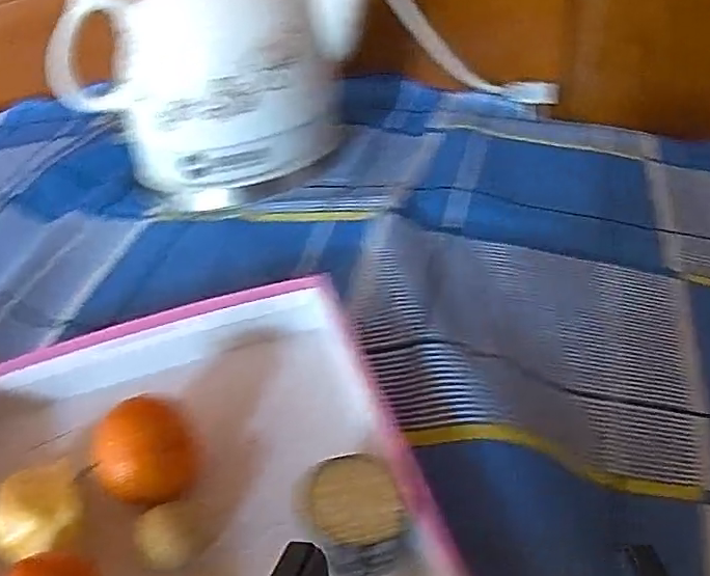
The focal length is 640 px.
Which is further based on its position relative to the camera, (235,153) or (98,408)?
(235,153)

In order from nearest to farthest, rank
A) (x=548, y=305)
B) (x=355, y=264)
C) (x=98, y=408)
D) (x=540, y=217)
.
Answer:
1. (x=98, y=408)
2. (x=548, y=305)
3. (x=355, y=264)
4. (x=540, y=217)

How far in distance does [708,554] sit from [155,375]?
0.251 metres

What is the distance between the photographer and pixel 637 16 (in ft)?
1.531

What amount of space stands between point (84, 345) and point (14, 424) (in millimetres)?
54

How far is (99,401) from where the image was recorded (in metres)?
0.280

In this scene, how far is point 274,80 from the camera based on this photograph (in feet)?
1.255

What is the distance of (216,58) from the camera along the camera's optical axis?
367mm

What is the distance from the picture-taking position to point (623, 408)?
257 mm

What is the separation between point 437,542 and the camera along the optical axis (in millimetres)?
181

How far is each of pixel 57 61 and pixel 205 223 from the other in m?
0.173

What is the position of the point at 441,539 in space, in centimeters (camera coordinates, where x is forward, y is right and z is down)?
(18.1, 2.5, 7.6)

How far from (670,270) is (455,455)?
0.195 m

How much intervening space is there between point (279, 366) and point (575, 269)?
0.169 metres

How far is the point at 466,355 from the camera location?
266mm

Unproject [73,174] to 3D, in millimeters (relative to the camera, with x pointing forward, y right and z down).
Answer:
(473, -227, -96)

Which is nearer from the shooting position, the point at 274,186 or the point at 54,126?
the point at 274,186

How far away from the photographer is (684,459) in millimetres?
232

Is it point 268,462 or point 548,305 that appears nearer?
point 268,462

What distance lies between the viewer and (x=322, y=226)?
0.380 meters

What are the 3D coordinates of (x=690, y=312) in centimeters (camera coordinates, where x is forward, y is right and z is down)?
(30.8, 17.9, 0.9)

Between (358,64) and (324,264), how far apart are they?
0.286m

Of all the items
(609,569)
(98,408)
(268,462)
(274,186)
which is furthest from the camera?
(274,186)
